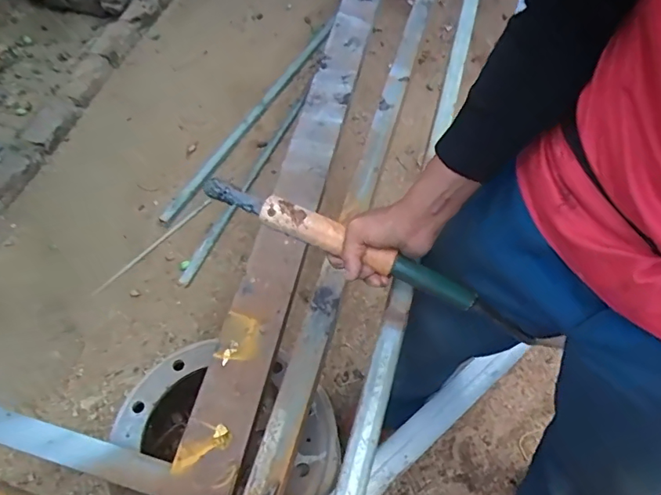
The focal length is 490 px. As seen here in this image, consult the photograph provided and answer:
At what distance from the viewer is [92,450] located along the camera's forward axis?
0.806 metres

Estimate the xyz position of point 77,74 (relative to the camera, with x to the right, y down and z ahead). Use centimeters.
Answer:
(-106.5, -72.6, 207.8)

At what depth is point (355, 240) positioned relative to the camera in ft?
1.732

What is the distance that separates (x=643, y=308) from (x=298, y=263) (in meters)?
0.589

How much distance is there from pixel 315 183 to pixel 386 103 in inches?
9.45

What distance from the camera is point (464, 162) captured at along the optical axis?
0.498 meters

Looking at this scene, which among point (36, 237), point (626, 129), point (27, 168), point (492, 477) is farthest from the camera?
point (27, 168)

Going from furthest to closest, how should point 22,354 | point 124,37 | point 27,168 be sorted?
1. point 124,37
2. point 27,168
3. point 22,354

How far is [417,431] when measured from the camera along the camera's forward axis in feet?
3.007

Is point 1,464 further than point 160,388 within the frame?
Yes

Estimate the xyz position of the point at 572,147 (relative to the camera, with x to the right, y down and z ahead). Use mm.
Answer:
(222, -92, 454)

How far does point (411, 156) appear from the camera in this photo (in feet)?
5.401

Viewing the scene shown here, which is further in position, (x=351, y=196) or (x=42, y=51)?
(x=42, y=51)

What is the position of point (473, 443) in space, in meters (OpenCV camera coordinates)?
(0.341, 0.468, 1.180)

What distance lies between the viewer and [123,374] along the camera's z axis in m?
1.285

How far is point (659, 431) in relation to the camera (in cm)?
50.9

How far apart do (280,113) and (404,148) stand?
0.521 m

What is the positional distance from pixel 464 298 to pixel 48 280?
132.9cm

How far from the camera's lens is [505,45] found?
1.464ft

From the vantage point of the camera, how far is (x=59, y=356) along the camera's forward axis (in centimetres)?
130.8

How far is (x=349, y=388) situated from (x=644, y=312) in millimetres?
896

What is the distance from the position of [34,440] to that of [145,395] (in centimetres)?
20.0

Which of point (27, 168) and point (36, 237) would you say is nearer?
point (36, 237)
